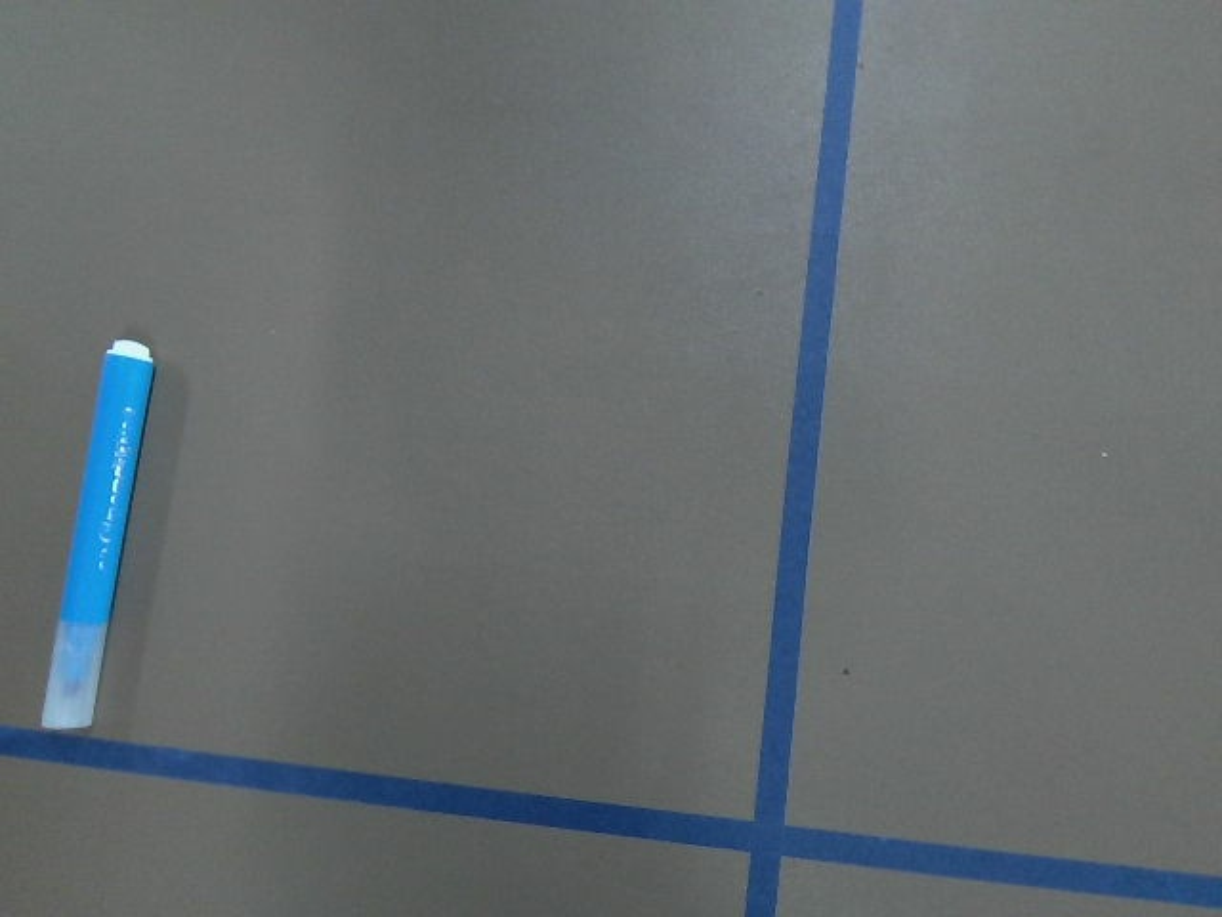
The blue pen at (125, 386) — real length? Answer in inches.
5.4 inches
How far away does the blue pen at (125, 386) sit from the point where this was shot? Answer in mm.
312 millimetres
